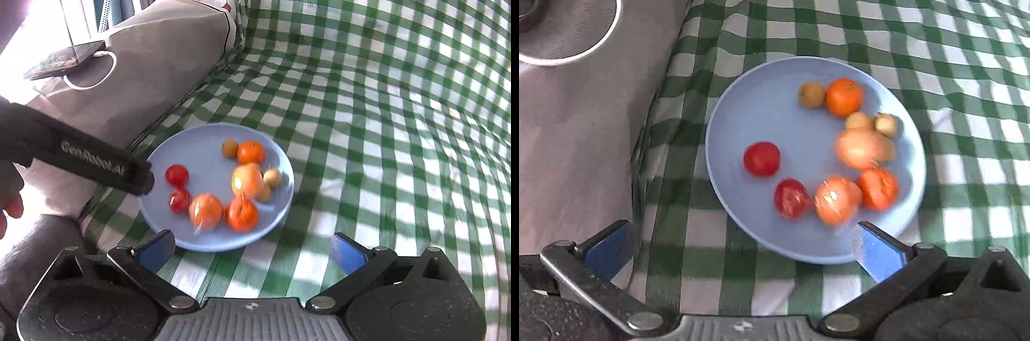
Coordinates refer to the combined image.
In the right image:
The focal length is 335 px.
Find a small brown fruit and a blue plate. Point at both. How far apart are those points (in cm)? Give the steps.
Small brown fruit: pixel (810, 94), depth ≈ 30.8 cm
Blue plate: pixel (736, 216), depth ≈ 24.6 cm
Offset across the image ≈ 12.1 cm
Depth offset = 30.8 - 24.6 = 6.2 cm
Distance = √(offset across the image² + depth offset²) = √(12.1² + 6.2²) = 13.6 cm
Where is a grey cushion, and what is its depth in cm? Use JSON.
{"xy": [530, 112], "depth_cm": 16.1}
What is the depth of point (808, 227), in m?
0.261
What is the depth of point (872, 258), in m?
0.115
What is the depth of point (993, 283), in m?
0.072
